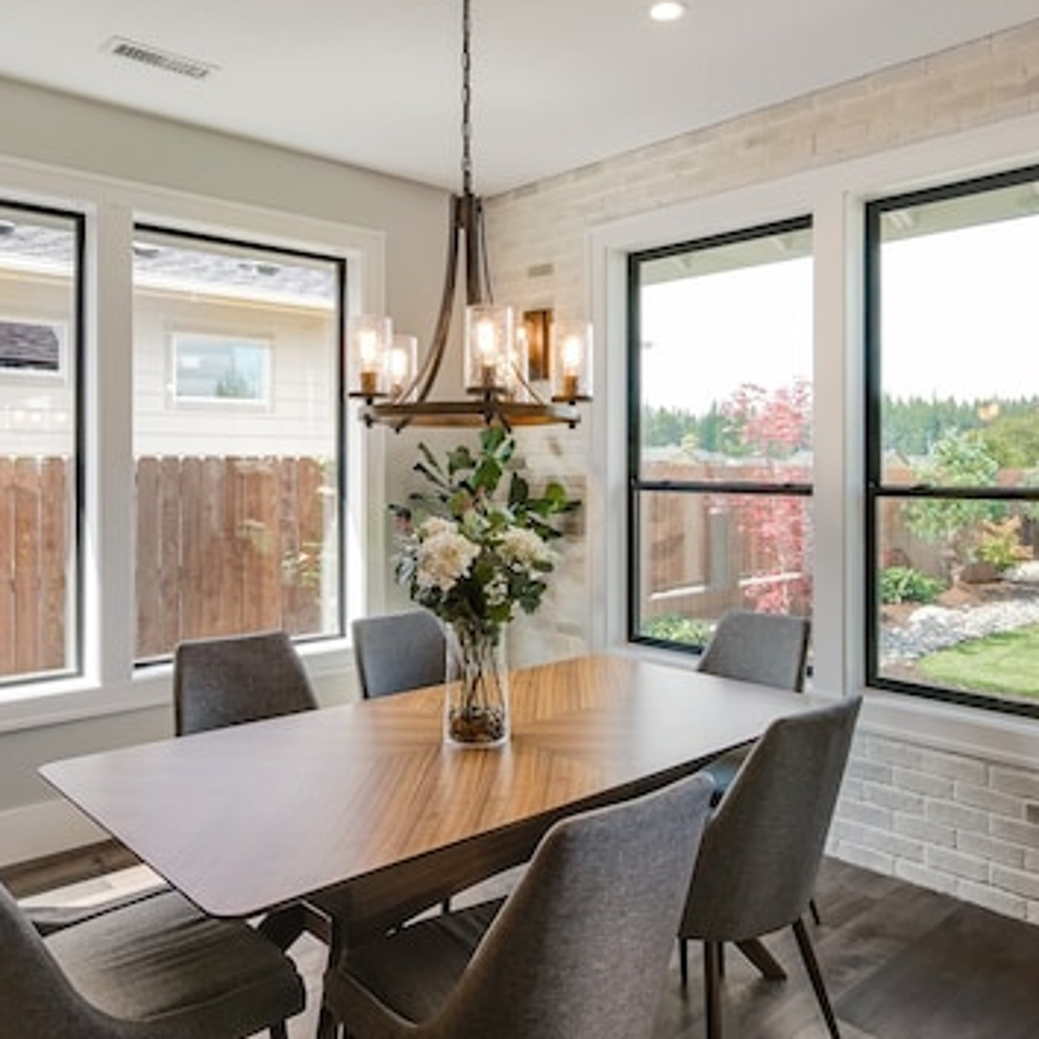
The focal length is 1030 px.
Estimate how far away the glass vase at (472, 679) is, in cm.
263.1
